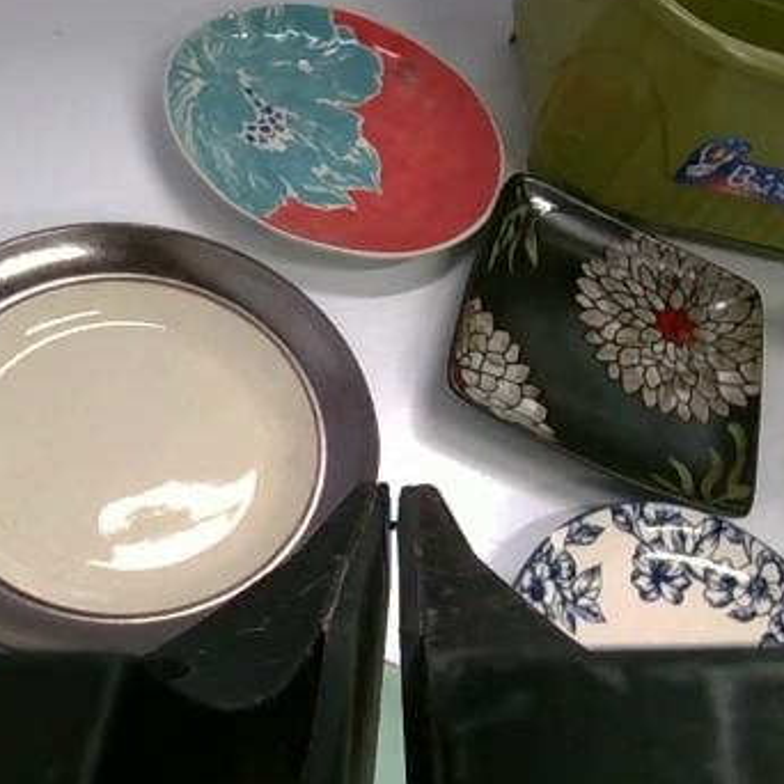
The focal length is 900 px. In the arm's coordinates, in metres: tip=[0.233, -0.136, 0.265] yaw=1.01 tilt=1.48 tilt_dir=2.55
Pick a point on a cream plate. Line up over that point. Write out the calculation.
Cream plate: pixel (124, 436)
Going straight down, the gripper lands at: (206, 778)
Offset right in the image: about -0.055 m
Offset up in the image: about 0.145 m
Image right, in the arm's axes = (cos(yaw), sin(yaw)) = (cos(1.01), sin(1.01)) = (0.532, 0.847)
Image up, in the arm's axes = (-sin(yaw), cos(yaw)) = (-0.847, 0.532)
Move = offset right * image right + offset up * image up = -0.055 * (0.532, 0.847) + 0.145 * (-0.847, 0.532) = (-0.152, 0.031) m
Target = tip + move = (0.233, -0.136) + (-0.152, 0.031) = (0.081, -0.105) m
Distance to move = sqrt((-0.152)^2 + 0.031^2) = 0.155 m
Lined up already (within 0.02 m)? 0.155 >= 0.02, so no
